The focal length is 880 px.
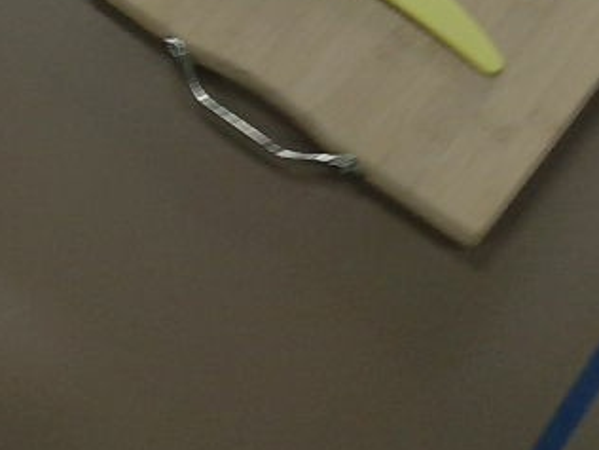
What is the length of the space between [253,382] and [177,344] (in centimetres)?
3.9

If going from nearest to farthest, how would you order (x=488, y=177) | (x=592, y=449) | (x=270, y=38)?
(x=592, y=449) < (x=488, y=177) < (x=270, y=38)

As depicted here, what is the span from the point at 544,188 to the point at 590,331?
67 mm

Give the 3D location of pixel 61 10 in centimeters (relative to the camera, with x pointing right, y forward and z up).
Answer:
(-12.6, 46.0, 11.4)

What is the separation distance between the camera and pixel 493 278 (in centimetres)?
39.9

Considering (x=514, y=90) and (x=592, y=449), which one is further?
(x=514, y=90)

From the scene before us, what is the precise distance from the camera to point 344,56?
0.425 metres

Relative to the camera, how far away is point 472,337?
392 mm

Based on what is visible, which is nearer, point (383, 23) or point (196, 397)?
point (196, 397)

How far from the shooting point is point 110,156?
1.416ft

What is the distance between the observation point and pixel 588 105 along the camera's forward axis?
42.1 centimetres

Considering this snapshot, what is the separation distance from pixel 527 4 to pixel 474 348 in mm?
164

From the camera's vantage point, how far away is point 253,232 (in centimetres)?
41.4

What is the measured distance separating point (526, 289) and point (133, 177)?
0.191m

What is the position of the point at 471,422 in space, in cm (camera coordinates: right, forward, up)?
(7.3, 38.1, -8.3)

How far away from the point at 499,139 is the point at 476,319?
82mm

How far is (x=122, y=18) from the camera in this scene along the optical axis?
0.456 meters

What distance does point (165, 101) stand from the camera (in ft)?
1.440

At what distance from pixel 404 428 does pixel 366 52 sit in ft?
0.575

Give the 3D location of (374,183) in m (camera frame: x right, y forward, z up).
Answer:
(0.035, 0.417, 0.020)

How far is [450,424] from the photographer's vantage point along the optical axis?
1.250ft

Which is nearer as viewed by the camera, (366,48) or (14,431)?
(14,431)

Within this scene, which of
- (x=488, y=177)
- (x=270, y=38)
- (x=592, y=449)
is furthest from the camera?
(x=270, y=38)
